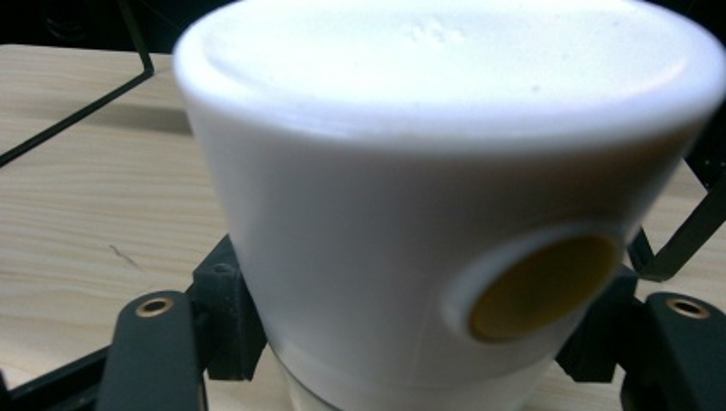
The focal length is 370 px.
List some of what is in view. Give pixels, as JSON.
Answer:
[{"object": "white cup", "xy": [446, 206]}]

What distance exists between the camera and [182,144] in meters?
0.276

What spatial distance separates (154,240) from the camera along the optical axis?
0.203 metres

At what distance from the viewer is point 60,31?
4.084ft

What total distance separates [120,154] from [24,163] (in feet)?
0.210

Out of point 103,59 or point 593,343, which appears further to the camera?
point 103,59

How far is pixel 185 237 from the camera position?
205 millimetres

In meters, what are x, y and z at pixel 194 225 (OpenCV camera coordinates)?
(-0.096, 0.011, 0.212)

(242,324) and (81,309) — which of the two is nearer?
(242,324)

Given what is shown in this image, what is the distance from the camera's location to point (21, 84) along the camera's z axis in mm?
361

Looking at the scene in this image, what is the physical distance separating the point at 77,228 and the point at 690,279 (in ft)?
1.115

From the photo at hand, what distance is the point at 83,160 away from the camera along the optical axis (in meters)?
0.262

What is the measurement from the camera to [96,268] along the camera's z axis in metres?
0.189

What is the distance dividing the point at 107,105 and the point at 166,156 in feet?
0.377

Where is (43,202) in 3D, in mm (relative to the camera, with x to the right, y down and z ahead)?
(-198, -1, 230)

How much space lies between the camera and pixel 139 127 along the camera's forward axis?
0.969ft

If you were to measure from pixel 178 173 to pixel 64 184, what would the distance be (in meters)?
0.074

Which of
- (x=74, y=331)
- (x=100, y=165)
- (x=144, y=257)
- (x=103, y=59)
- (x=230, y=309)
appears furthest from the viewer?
(x=103, y=59)
